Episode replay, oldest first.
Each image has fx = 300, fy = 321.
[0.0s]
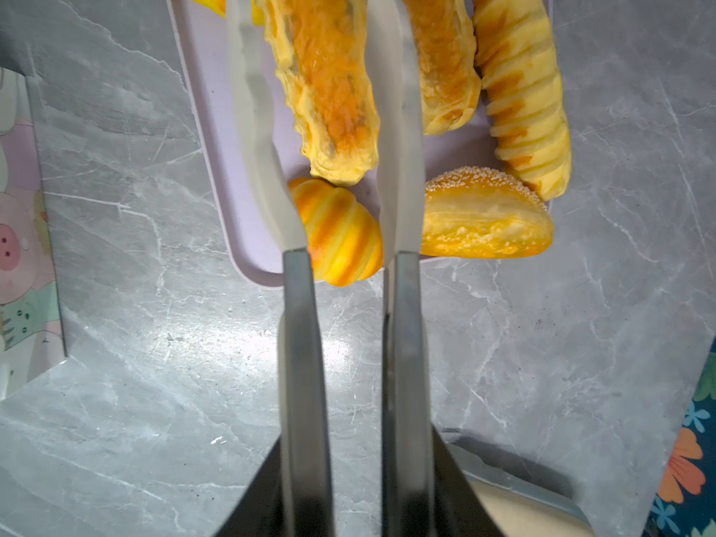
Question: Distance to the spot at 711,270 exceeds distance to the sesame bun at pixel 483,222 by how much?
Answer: 0.096 m

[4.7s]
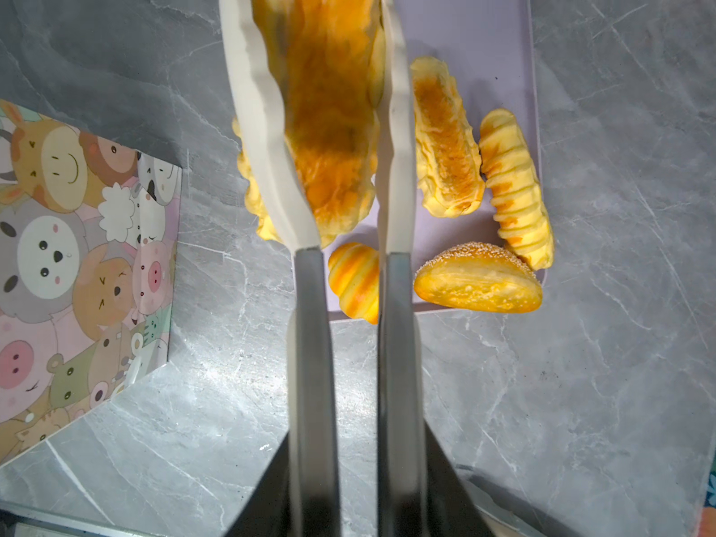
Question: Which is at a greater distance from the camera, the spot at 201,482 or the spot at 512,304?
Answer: the spot at 201,482

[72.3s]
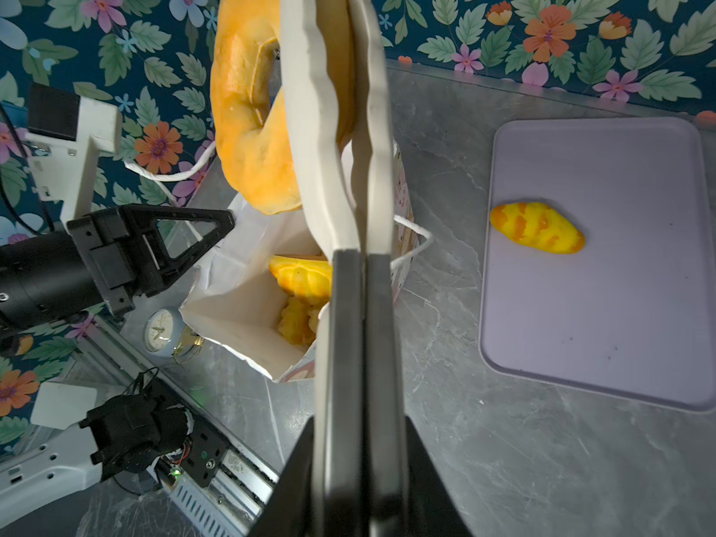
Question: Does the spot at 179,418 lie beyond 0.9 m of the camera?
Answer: no

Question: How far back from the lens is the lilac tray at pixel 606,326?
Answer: 0.402 m

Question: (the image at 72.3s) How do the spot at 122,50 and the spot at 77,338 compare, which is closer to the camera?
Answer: the spot at 122,50

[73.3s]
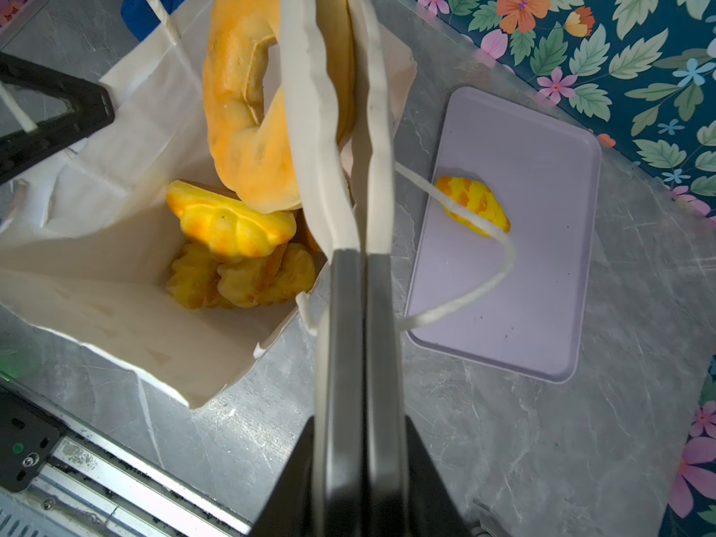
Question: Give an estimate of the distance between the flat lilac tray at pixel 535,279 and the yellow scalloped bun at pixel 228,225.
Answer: 0.438 m

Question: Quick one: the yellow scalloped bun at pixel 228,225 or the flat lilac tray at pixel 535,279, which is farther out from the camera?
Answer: the flat lilac tray

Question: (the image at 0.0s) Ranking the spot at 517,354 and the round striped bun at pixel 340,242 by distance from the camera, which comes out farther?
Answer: the spot at 517,354

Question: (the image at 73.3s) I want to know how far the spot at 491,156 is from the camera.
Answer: 0.468 m

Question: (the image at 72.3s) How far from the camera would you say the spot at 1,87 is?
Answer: 0.418 m

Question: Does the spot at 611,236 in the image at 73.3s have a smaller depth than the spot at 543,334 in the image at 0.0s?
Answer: no

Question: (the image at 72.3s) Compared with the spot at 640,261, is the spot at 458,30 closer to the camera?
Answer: no

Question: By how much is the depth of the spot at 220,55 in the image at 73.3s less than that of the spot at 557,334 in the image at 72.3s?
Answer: 0.282 m

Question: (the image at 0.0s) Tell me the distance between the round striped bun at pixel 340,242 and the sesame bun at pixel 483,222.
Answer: 0.095 m

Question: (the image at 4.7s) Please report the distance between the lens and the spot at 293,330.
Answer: 0.069 m

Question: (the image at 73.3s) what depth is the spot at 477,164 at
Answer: 0.464 m

